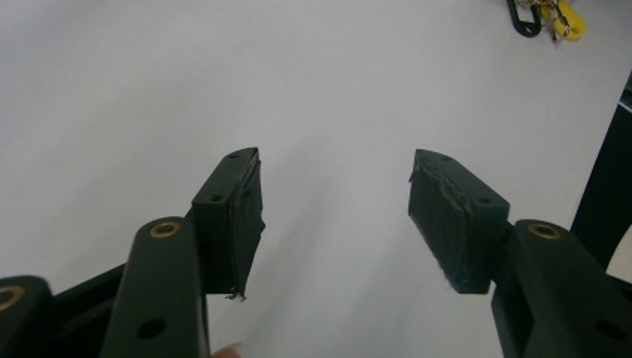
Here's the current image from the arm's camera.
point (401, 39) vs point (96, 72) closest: point (96, 72)
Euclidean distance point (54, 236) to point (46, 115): 6.2 cm
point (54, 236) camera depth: 14.4 cm
